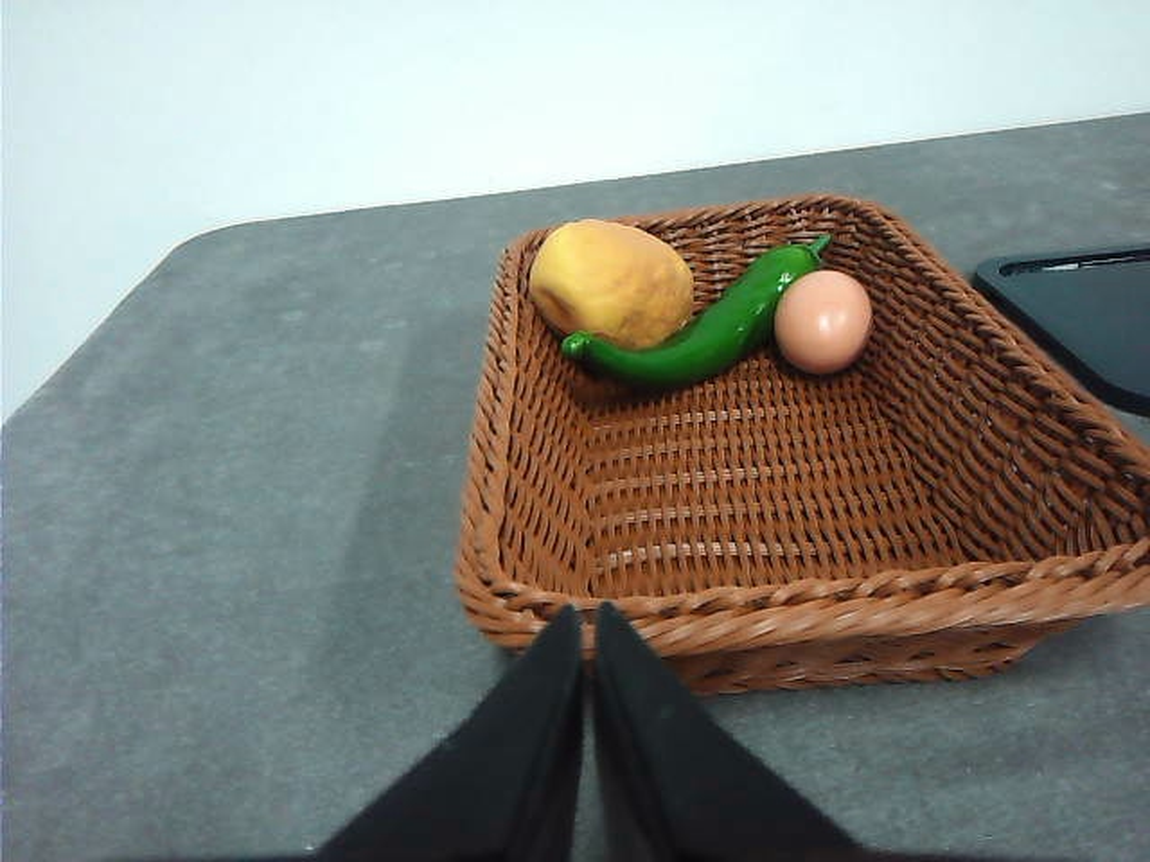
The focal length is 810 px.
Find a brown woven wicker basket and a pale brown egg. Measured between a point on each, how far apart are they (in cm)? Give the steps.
Brown woven wicker basket: at (908, 516), depth ≈ 29.8 cm
Pale brown egg: at (823, 309), depth ≈ 36.3 cm
Gap across the image ≈ 8.6 cm
Depth gap = 36.3 - 29.8 = 6.5 cm
Distance = √(gap across the image² + depth gap²) = √(8.6² + 6.5²) = 10.8 cm
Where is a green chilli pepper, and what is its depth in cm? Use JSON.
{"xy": [732, 327], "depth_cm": 38.3}
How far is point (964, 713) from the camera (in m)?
0.239
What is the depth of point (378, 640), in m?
0.284
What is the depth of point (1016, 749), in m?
0.228
